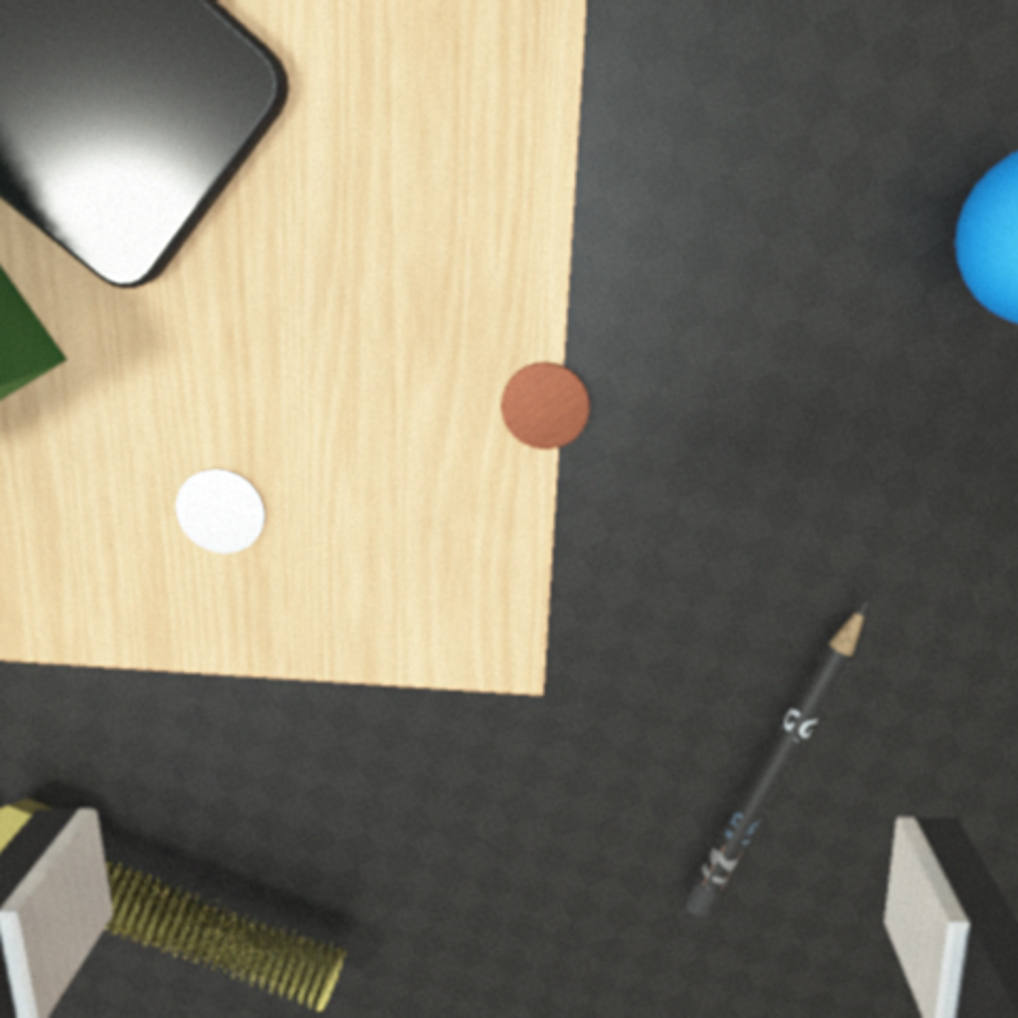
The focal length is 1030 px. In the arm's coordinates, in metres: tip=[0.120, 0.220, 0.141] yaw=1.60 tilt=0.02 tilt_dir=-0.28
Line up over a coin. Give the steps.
Coin: pixel (546, 406)
Spot straight below the gripper: (547, 471)
Error right in the image ≈ 0.000 m
Error up in the image ≈ 0.019 m
Image right, in the arm's axes = (cos(yaw), sin(yaw)) = (cos(1.60), sin(1.60)) = (-0.029, 1.000)
Image up, in the arm's axes = (-sin(yaw), cos(yaw)) = (-1.000, -0.029)
Move = error right · image right + error up · image up = 0.000 · (-0.029, 1.000) + 0.019 · (-1.000, -0.029) = (-0.019, -0.001) m
New position = tip + move = (0.120, 0.220) + (-0.019, -0.001) = (0.101, 0.219) m
Length of the move = √((-0.019)² + (-0.001)²) = 0.019 m
Lined up already (within 0.02 m)? 0.019 < 0.02, so yes
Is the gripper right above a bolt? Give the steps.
Bolt: pixel (185, 921)
Spot straight below the gripper: (547, 471)
Error right in the image ≈ -0.110 m
Error up in the image ≈ -0.138 m
Image right, in the arm's axes = (cos(yaw), sin(yaw)) = (cos(1.60), sin(1.60)) = (-0.029, 1.000)
Image up, in the arm's axes = (-sin(yaw), cos(yaw)) = (-1.000, -0.029)
Move = error right · image right + error up · image up = -0.110 · (-0.029, 1.000) + (-0.138) · (-1.000, -0.029) = (0.141, -0.106) m
New position = tip + move = (0.120, 0.220) + (0.141, -0.106) = (0.261, 0.114) m
Length of the move = √(0.141² + (-0.106)²) = 0.176 m
Lined up (within 0.02 m)? 0.176 ≥ 0.02, so no
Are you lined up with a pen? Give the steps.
Pen: pixel (775, 766)
Spot straight below the gripper: (547, 471)
Error right in the image ≈ 0.068 m
Error up in the image ≈ -0.089 m
Image right, in the arm's axes = (cos(yaw), sin(yaw)) = (cos(1.60), sin(1.60)) = (-0.029, 1.000)
Image up, in the arm's axes = (-sin(yaw), cos(yaw)) = (-1.000, -0.029)
Move = error right · image right + error up · image up = 0.068 · (-0.029, 1.000) + (-0.089) · (-1.000, -0.029) = (0.087, 0.071) m
New position = tip + move = (0.120, 0.220) + (0.087, 0.071) = (0.207, 0.291) m
Length of the move = √(0.087² + 0.071²) = 0.112 m
Lined up (within 0.02 m)? 0.112 ≥ 0.02, so no
